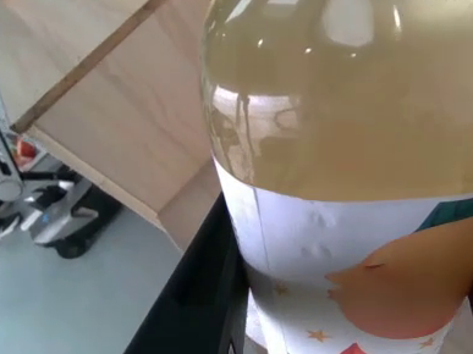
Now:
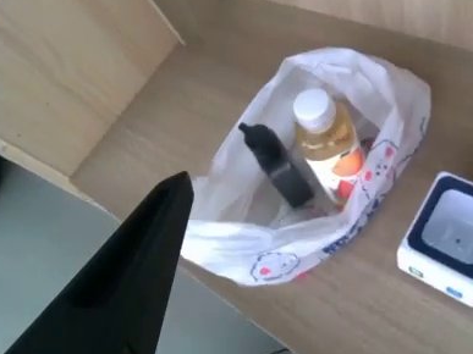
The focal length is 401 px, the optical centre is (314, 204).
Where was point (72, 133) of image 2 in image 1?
[165, 172]
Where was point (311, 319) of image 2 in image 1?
out of view
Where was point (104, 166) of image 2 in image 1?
[187, 206]
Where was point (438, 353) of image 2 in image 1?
out of view
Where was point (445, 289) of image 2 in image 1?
out of view
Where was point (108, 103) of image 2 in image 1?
[201, 145]
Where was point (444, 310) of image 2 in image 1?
out of view
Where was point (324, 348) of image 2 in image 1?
out of view
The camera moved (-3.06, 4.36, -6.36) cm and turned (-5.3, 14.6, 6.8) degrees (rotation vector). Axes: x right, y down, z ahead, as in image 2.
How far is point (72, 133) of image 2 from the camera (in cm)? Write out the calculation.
Match in image 1: (165, 172)
Lens distortion: small
With the camera's turn undone = (165, 172) rotated by (5.3, -14.6, -6.8) degrees = (25, 154)
Parallax in x = 25 - 72 = -47 px
Pixels from centre = 25 - 314 = -289 px
Depth = (focal length * move right - pixels from centre * move ahead) / parallax = (401 * (-3.06) - (-289) * (-6.36)) / (-47) = (-1227.06 - 1838.04) / (-47) = -3065.1 / (-47) = 65.2 cm
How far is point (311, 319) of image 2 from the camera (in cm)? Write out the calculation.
Match in image 1: out of view, so can't triangulate
Depth by eye ≈ 46.3 cm
